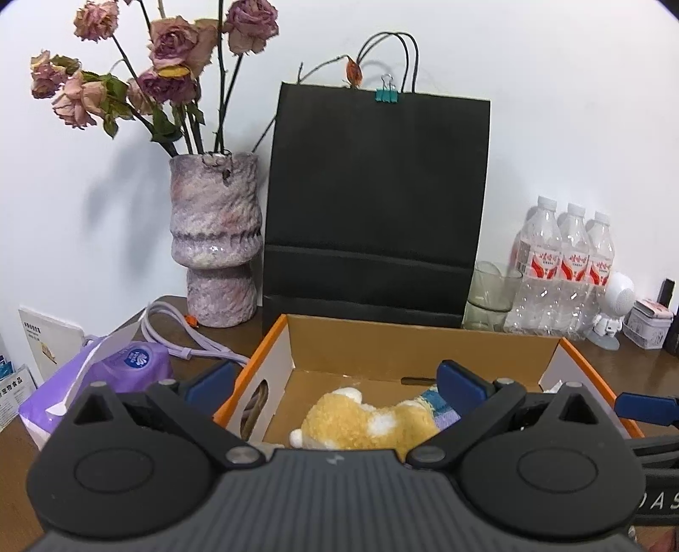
(1) Depth estimate for the yellow plush toy at x=364, y=421, please. Report lengths in meters. Leave out the unit.
Solution: 0.203
(2) does the black paper bag at x=373, y=204 sit further than 0.61 metres away from the lens
Solution: No
(3) please estimate depth for the orange-edged cardboard box at x=407, y=344
Report lengths in meters. Leave out the unit.
Solution: 0.330
(4) If I'm looking through this camera, how far away is pixel x=315, y=382 (meters)? Leave out the unit.
Solution: 0.336
(5) When you look at this photo, can you tell me which of the two, pixel x=365, y=51 or pixel x=387, y=491, is positioned farther away from the camera that took it?
Solution: pixel x=365, y=51
(6) Farther one, pixel x=558, y=380 or pixel x=235, y=145?
Solution: pixel x=235, y=145
(7) Looking at this photo, what's the depth of pixel x=523, y=232 (meters)? Leave out the unit.
Solution: 0.426
(8) How long would a straight line from the yellow plush toy at x=364, y=421 to the black paper bag at x=373, y=204 be (meters)? Leave out the unit.
Solution: 0.241
